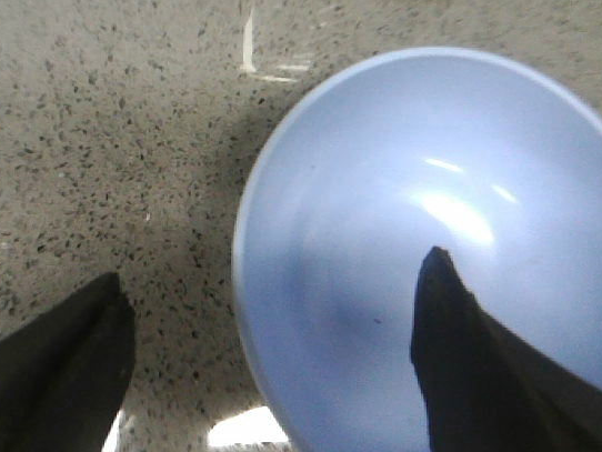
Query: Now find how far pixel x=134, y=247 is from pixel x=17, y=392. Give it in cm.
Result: 12.4 centimeters
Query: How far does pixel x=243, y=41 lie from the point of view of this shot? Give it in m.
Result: 0.210 meters
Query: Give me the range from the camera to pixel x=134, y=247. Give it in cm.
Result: 19.2 centimeters
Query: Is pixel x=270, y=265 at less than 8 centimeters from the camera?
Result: No
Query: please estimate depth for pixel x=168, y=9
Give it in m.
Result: 0.206 meters
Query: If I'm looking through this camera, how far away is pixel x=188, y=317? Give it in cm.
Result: 19.3 centimeters
